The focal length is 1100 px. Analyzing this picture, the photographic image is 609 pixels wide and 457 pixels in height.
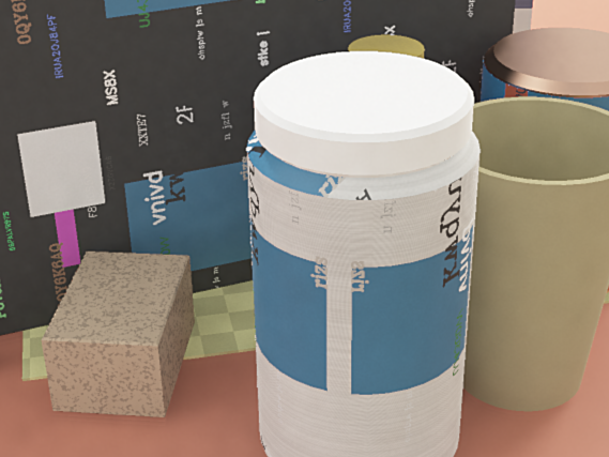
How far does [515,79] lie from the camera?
1.530 ft

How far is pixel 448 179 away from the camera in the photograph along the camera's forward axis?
0.345 meters

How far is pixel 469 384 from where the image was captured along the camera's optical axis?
456 millimetres

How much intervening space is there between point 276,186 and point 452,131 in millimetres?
57

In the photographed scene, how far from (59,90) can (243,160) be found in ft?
0.300

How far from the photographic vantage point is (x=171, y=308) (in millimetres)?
449

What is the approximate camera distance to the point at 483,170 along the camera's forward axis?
1.289 feet

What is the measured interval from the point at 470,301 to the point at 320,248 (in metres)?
0.104

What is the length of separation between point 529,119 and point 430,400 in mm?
131

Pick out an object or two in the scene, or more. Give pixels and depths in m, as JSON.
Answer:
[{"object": "jar", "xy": [362, 268], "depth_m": 0.348}, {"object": "cup", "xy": [544, 244], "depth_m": 0.398}, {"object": "box", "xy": [120, 334], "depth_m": 0.431}]

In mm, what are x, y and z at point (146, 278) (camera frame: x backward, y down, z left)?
(-466, 21, 68)

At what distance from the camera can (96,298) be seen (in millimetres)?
454

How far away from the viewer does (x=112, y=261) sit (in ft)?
1.569

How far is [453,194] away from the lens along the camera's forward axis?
1.141 ft

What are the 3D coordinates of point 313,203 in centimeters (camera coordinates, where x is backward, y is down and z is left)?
(-34.1, -0.8, -0.3)
